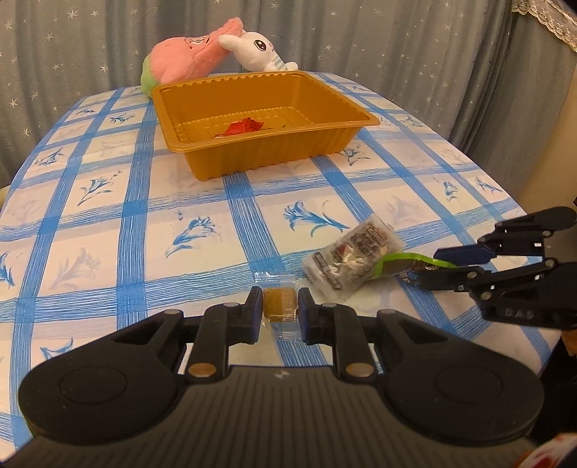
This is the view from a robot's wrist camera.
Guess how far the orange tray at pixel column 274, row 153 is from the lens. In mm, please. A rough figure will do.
309 mm

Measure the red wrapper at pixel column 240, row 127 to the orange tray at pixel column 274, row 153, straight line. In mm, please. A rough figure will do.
73 mm

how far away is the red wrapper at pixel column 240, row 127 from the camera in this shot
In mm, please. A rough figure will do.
340 mm

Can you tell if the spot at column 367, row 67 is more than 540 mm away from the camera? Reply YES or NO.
YES

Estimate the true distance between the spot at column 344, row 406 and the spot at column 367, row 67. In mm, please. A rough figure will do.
1031 mm

